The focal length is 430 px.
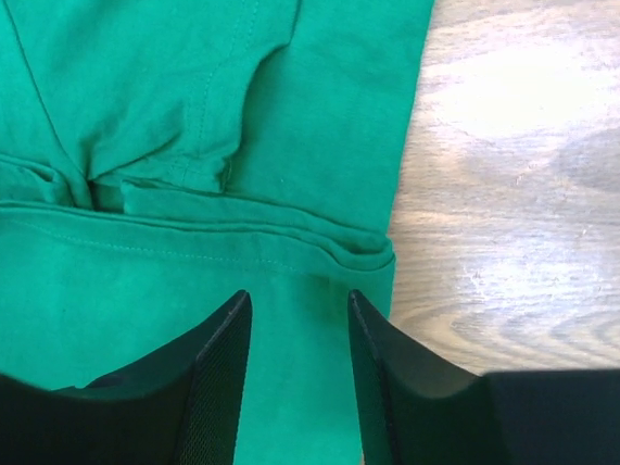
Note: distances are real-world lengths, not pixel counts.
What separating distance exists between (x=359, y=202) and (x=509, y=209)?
0.193ft

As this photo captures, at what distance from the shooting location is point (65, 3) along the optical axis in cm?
17.7

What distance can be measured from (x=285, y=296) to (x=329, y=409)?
58mm

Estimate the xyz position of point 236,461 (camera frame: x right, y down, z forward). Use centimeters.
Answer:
(-3.7, 11.4, 20.8)

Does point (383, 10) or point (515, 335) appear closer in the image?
point (383, 10)

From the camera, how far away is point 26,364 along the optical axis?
215 mm

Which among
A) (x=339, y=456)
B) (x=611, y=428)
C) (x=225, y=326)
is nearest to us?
(x=611, y=428)

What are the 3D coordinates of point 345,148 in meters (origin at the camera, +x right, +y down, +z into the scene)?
(0.014, -0.033, 0.171)

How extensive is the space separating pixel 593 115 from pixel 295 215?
118mm

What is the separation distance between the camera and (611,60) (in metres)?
0.150

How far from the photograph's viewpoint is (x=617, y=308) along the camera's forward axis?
0.544 ft

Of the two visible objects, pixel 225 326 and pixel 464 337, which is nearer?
pixel 225 326

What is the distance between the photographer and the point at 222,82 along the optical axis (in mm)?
160

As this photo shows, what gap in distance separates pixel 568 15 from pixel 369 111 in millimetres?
76

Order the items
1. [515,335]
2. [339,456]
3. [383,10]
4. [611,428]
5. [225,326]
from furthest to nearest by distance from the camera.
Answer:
[339,456], [515,335], [383,10], [225,326], [611,428]

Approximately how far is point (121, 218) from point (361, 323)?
11.7 cm

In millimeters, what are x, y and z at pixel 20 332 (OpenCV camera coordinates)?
(-145, 50, 212)

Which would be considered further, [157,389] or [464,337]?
[464,337]

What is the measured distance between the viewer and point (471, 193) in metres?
0.168

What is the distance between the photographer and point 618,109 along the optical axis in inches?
6.00

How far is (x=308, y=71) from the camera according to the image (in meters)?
0.166

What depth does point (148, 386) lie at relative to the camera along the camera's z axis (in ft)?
0.232

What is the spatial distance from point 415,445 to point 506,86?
0.479ft
